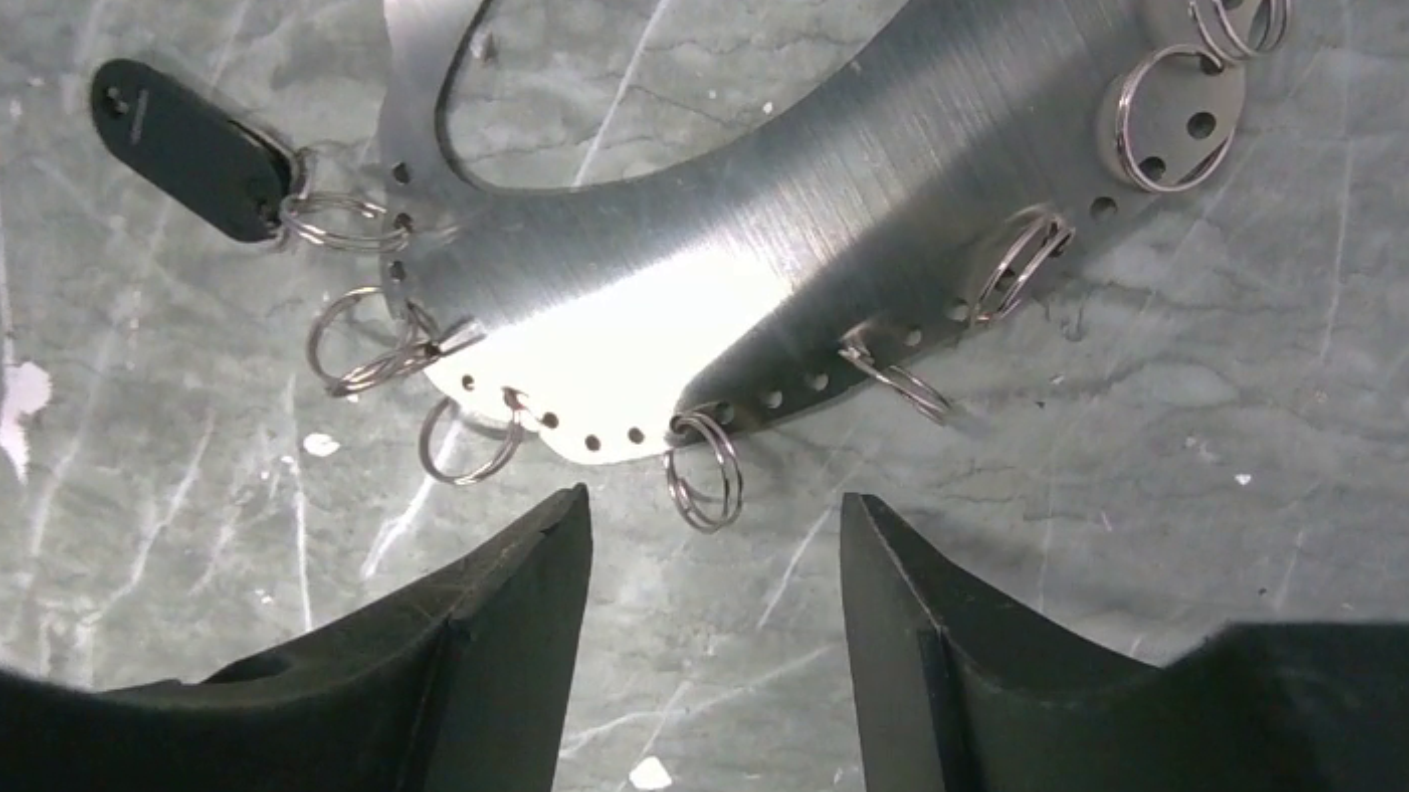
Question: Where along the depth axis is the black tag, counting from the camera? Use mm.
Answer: 177 millimeters

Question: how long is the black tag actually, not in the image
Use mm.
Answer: 47 millimeters

